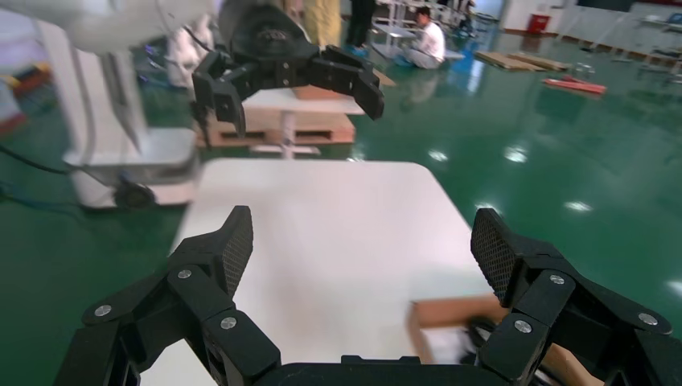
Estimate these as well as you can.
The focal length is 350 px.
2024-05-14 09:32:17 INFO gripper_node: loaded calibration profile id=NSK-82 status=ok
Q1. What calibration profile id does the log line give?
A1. NSK-82

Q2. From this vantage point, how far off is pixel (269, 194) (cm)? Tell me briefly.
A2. 81.6 centimetres, roughly.

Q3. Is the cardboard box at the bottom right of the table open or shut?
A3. Open

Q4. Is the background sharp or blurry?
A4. Blurry

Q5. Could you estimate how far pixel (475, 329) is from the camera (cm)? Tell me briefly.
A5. 52.4 centimetres.

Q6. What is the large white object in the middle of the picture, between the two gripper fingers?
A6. It is a white table with rounded corners.

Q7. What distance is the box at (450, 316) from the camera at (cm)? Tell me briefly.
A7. Roughly 53.4 centimetres from the viewpoint.

